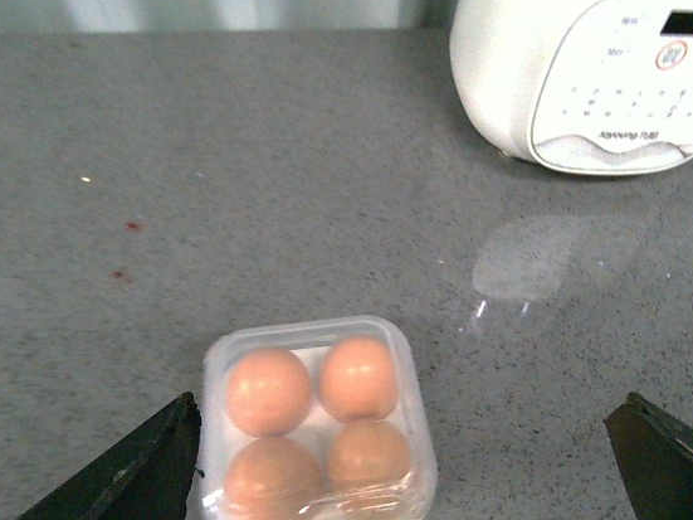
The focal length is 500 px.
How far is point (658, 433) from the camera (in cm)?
8.6
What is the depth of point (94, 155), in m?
0.406
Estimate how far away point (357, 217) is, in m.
0.378
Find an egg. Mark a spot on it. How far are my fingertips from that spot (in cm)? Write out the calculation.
Where the fingertips would meet: pixel (403, 412), depth ≈ 10.2 cm
Egg: pixel (268, 392), depth ≈ 22.2 cm
Forward = object depth - fingertip depth = 22.2 - 10.2 = 12.0 cm
Right of the fingertips ≈ -4.9 cm
Down from the fingertips ≈ 1.7 cm
Total distance = sqrt(forward^2 + right^2 + down^2) = sqrt(12.0^2 + (-4.9)^2 + 1.7^2) = 13.1 cm
